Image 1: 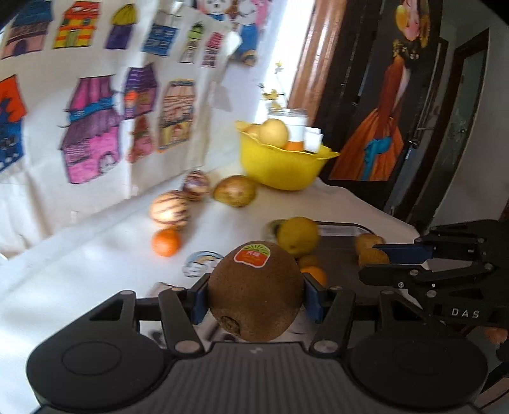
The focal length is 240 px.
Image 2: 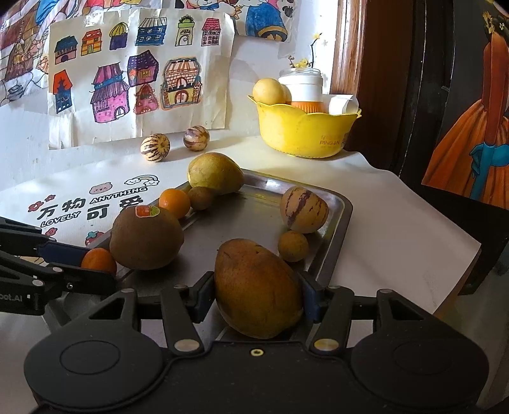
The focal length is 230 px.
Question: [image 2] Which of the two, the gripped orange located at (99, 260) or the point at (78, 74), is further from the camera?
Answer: The point at (78, 74)

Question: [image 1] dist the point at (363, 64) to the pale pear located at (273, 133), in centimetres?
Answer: About 59 cm

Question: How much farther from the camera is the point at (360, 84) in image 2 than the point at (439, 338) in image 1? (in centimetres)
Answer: 36 cm

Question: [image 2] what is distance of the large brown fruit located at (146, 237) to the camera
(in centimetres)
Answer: About 17 cm

